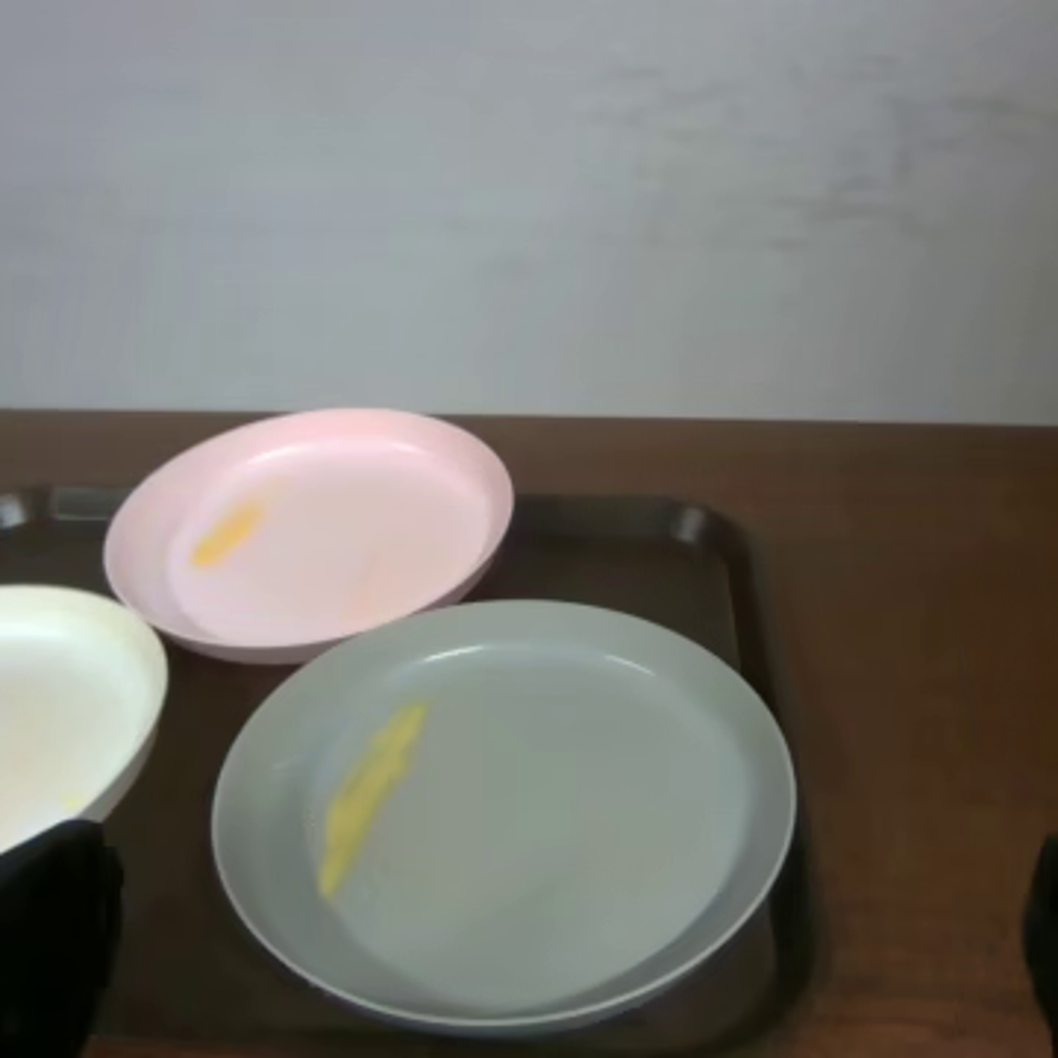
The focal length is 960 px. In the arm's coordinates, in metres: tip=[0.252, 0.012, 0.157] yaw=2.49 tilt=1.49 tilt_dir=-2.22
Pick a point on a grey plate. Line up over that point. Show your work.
Grey plate: pixel (571, 853)
Spot straight below the gripper: below the picture
Offset right in the picture: about -0.002 m
Offset up in the picture: about 0.152 m
Picture right, in the arm's axes = (cos(yaw), sin(yaw)) = (cos(2.49), sin(2.49)) = (-0.795, 0.606)
Picture up, in the arm's axes = (-sin(yaw), cos(yaw)) = (-0.606, -0.795)
Move = offset right * picture right + offset up * picture up = -0.002 * (-0.795, 0.606) + 0.152 * (-0.606, -0.795) = (-0.091, -0.122) m
Goal = tip + move = (0.252, 0.012) + (-0.091, -0.122) = (0.161, -0.110) m
Length of the move = sqrt((-0.091)^2 + (-0.122)^2) = 0.152 m
Lined up already (within 0.02 m)? 0.152 >= 0.02, so no
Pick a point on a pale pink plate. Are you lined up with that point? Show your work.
Pale pink plate: pixel (318, 527)
Spot straight below the gripper: below the picture
Offset right in the picture: about -0.129 m
Offset up in the picture: about 0.347 m
Picture right, in the arm's axes = (cos(yaw), sin(yaw)) = (cos(2.49), sin(2.49)) = (-0.795, 0.606)
Picture up, in the arm's axes = (-sin(yaw), cos(yaw)) = (-0.606, -0.795)
Move = offset right * picture right + offset up * picture up = -0.129 * (-0.795, 0.606) + 0.347 * (-0.606, -0.795) = (-0.108, -0.354) m
Goal = tip + move = (0.252, 0.012) + (-0.108, -0.354) = (0.144, -0.342) m
Length of the move = sqrt((-0.108)^2 + (-0.354)^2) = 0.370 m
Lined up (within 0.02 m)? 0.370 >= 0.02, so no
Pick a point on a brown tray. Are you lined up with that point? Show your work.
Brown tray: pixel (639, 556)
Spot straight below the gripper: below the picture
Offset right in the picture: about 0.030 m
Offset up in the picture: about 0.338 m
Picture right, in the arm's axes = (cos(yaw), sin(yaw)) = (cos(2.49), sin(2.49)) = (-0.795, 0.606)
Picture up, in the arm's axes = (-sin(yaw), cos(yaw)) = (-0.606, -0.795)
Move = offset right * picture right + offset up * picture up = 0.030 * (-0.795, 0.606) + 0.338 * (-0.606, -0.795) = (-0.229, -0.251) m
Goal = tip + move = (0.252, 0.012) + (-0.229, -0.251) = (0.023, -0.239) m
Length of the move = sqrt((-0.229)^2 + (-0.251)^2) = 0.340 m
Lined up (within 0.02 m)? 0.340 >= 0.02, so no
